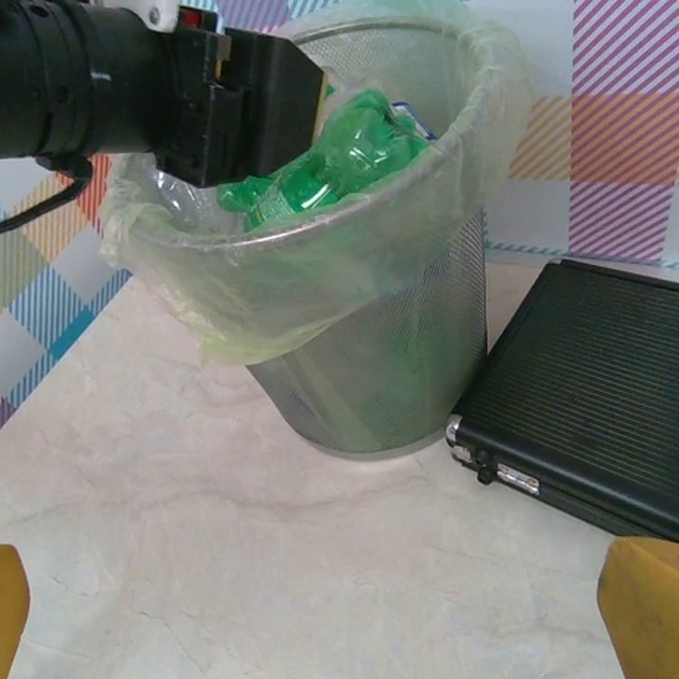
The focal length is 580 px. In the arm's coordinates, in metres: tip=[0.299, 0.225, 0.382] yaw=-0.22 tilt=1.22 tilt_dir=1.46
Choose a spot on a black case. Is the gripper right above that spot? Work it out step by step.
Black case: pixel (622, 404)
Spot straight below the gripper: below the picture
Gap right in the picture ≈ 0.146 m
Gap up in the picture ≈ 0.220 m
Picture right, in the arm's axes = (cos(yaw), sin(yaw)) = (cos(-0.22), sin(-0.22)) = (0.976, -0.218)
Picture up, in the arm's axes = (-sin(yaw), cos(yaw)) = (0.218, 0.976)
Move = gap right × picture right + gap up × picture up = 0.146 × (0.976, -0.218) + 0.220 × (0.218, 0.976) = (0.190, 0.183) m
Target = tip + move = (0.299, 0.225) + (0.190, 0.183) = (0.489, 0.408) m
Length of the move = √(0.190² + 0.183²) = 0.264 m
Lined up (within 0.02 m)? 0.264 ≥ 0.02, so no
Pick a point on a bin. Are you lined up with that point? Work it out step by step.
Bin: pixel (349, 305)
Spot straight below the gripper: below the picture
Gap right in the picture ≈ -0.019 m
Gap up in the picture ≈ 0.227 m
Picture right, in the arm's axes = (cos(yaw), sin(yaw)) = (cos(-0.22), sin(-0.22)) = (0.976, -0.218)
Picture up, in the arm's axes = (-sin(yaw), cos(yaw)) = (0.218, 0.976)
Move = gap right × picture right + gap up × picture up = -0.019 × (0.976, -0.218) + 0.227 × (0.218, 0.976) = (0.031, 0.226) m
Target = tip + move = (0.299, 0.225) + (0.031, 0.226) = (0.330, 0.451) m
Length of the move = √(0.031² + 0.226²) = 0.228 m
Lined up (within 0.02 m)? 0.228 ≥ 0.02, so no
